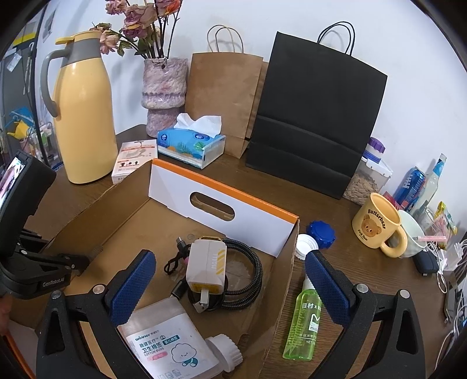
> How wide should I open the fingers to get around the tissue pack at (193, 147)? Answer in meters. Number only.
0.072
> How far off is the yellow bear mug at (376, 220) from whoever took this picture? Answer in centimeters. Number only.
24.7
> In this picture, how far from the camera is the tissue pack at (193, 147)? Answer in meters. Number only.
0.353
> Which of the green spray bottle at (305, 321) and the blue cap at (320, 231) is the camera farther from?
blue cap
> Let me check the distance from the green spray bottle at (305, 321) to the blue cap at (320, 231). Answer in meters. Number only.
0.161
